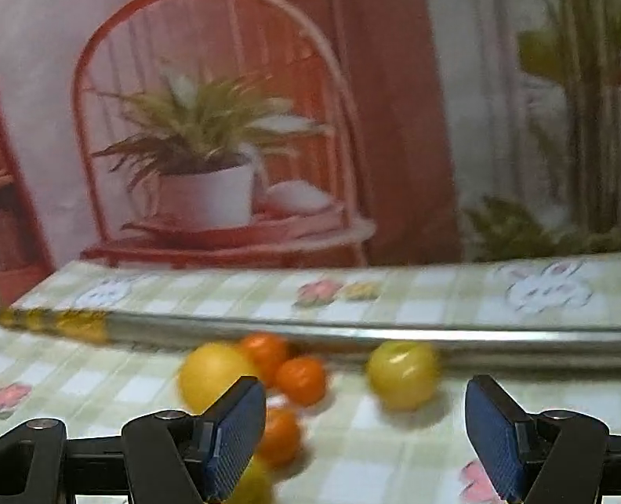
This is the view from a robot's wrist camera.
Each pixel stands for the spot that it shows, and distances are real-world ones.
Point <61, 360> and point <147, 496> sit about 49.2 centimeters from each other.
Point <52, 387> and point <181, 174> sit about 39.6 centimeters from each other.
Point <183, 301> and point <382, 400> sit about 28.5 centimeters from each other.
